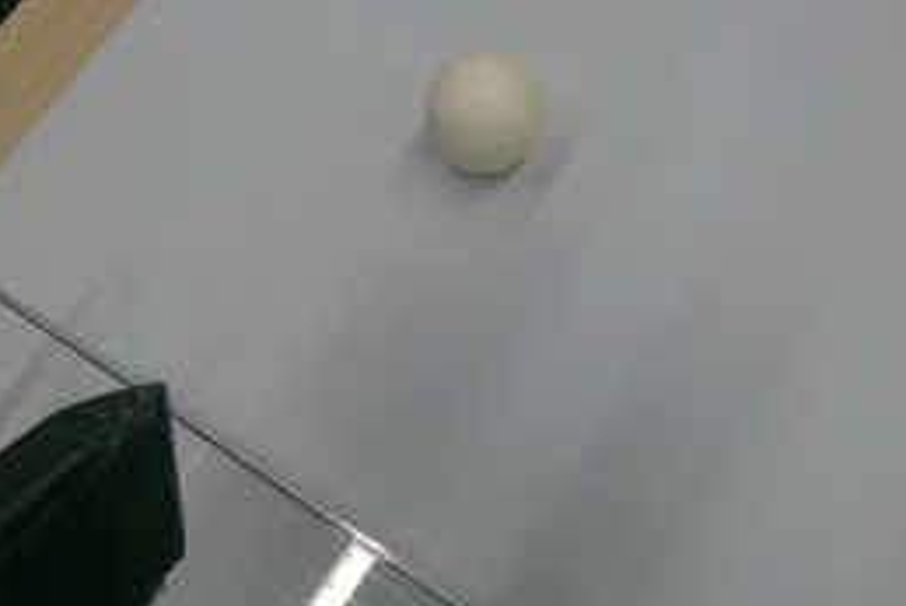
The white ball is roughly 0.04 m across.
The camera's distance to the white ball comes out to 0.25 m.
